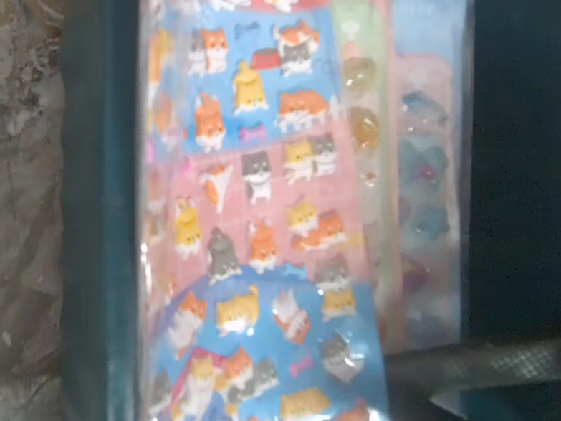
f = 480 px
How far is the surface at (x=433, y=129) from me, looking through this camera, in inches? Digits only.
6.5

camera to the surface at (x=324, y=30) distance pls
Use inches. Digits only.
5.3

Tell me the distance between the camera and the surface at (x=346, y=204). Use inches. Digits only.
5.6

